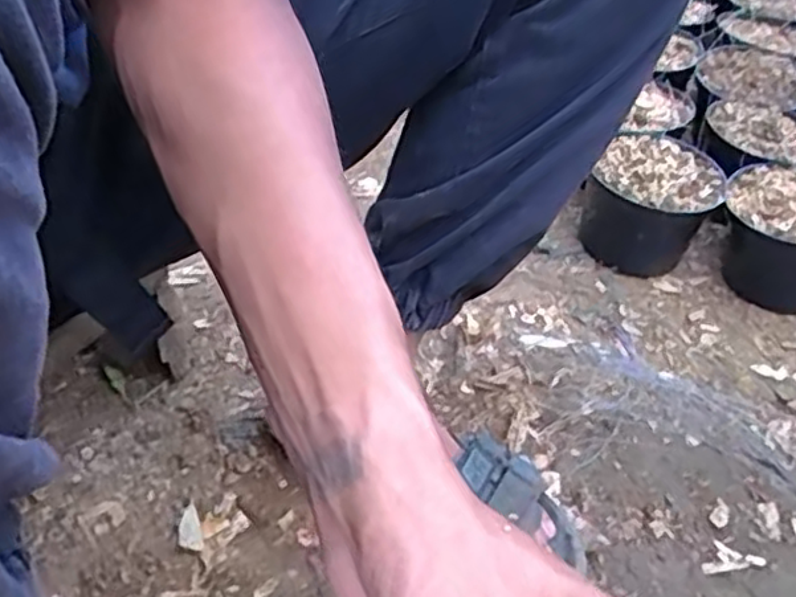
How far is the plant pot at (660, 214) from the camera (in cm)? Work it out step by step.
Edge pixels: (691, 145), (602, 265)
Actual size: about 16.2 cm
Apparent size = sqrt((691 - 602)^2 + (265 - 145)^2) = 149 px
Focal length: about 800 px
Depth = focal length * actual size / apparent size = 800 * 16.2 / 149 = 87.0 cm
